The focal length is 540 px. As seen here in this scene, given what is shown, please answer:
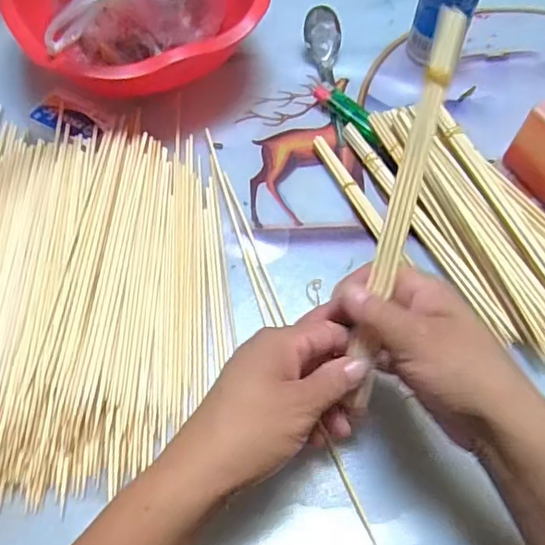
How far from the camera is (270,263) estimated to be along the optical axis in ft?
1.519

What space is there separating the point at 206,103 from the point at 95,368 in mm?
292

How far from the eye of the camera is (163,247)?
461mm

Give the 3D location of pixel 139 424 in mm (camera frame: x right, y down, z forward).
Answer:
(-95, 109, 388)

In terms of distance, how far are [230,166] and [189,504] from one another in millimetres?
330

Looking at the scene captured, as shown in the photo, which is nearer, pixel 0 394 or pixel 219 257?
pixel 0 394

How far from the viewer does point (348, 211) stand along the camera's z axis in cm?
49.3

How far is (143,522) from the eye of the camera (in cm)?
25.5

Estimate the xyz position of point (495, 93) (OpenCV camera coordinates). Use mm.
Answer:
(230, -184, 562)

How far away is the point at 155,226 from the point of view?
468 mm

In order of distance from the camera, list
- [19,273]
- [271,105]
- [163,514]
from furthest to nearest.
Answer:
[271,105] → [19,273] → [163,514]

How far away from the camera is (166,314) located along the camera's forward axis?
43.2 cm

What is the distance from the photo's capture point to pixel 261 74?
1.905 ft

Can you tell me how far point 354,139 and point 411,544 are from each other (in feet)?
1.145

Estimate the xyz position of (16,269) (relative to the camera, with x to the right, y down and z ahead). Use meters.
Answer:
(-0.203, -0.003, 0.432)

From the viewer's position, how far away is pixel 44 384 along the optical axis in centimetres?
38.8

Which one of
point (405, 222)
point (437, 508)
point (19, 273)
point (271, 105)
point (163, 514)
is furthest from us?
point (271, 105)

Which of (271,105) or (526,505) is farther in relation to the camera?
(271,105)

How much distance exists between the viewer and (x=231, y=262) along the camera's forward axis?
0.463m

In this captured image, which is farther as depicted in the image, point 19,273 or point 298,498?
point 19,273

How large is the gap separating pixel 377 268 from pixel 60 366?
0.236 metres

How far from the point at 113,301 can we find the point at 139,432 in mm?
103

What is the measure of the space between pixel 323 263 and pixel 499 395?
0.711 ft
